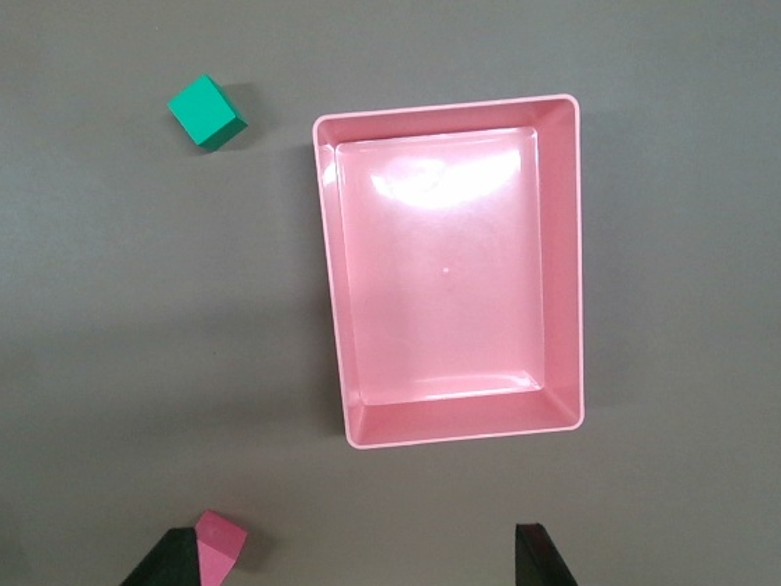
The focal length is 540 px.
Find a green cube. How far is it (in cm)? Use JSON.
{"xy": [202, 107], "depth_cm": 52.2}
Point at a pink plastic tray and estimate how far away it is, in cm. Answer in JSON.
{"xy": [453, 209], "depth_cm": 59.4}
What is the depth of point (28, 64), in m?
0.555
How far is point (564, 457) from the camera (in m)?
0.660
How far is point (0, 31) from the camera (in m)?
0.547
